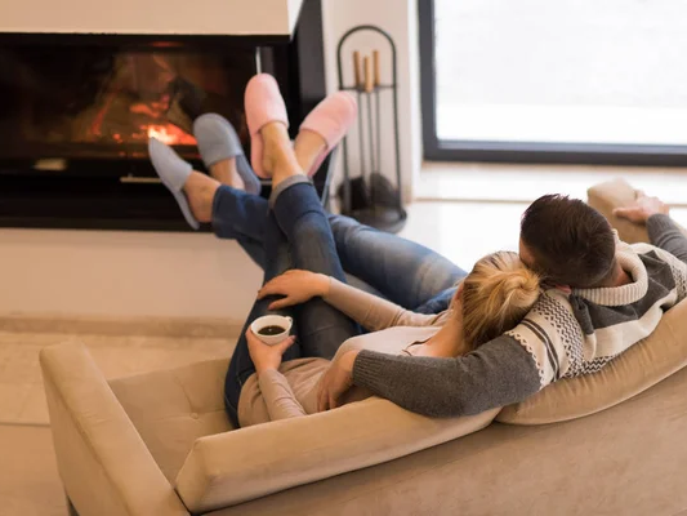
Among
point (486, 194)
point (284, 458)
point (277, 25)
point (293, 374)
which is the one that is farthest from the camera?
point (486, 194)

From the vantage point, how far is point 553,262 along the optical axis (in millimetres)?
1845

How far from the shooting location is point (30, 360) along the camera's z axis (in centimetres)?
321

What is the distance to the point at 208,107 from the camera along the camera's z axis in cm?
332

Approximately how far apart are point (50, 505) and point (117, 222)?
0.86 m

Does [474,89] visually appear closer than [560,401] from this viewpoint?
No

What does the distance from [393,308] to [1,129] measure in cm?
159

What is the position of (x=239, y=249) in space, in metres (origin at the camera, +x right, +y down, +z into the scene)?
(-0.30, -0.02, 3.16)

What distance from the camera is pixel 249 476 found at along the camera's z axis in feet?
5.57

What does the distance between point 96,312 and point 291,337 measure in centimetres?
119

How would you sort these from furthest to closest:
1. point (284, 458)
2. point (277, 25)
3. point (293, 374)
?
point (277, 25) > point (293, 374) > point (284, 458)

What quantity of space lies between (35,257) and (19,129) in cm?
41

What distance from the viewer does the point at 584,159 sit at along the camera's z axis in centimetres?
405

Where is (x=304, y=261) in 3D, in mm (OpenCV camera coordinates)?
(-87, 7, 2509)

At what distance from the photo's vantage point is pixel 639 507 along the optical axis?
2073 millimetres

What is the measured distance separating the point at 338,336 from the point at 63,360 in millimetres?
578

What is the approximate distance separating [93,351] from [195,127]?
2.40 ft

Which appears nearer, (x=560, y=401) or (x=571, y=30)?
(x=560, y=401)

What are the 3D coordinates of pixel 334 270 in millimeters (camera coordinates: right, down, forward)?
(-20, 28, 2510)

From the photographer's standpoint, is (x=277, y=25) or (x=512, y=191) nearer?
(x=277, y=25)

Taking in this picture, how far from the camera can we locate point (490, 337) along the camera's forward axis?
1.90 metres

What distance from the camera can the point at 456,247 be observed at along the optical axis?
3616 millimetres

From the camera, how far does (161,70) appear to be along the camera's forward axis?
330 centimetres
